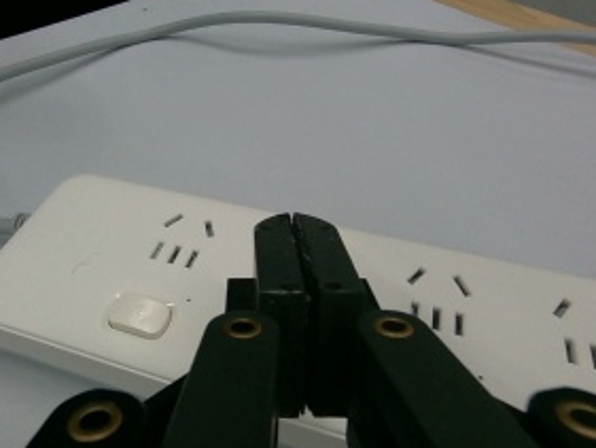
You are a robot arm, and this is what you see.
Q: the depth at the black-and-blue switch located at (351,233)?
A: The camera can't see the black-and-blue switch from here.
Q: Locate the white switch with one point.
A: (141,315)
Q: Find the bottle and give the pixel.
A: I can't see the bottle here.
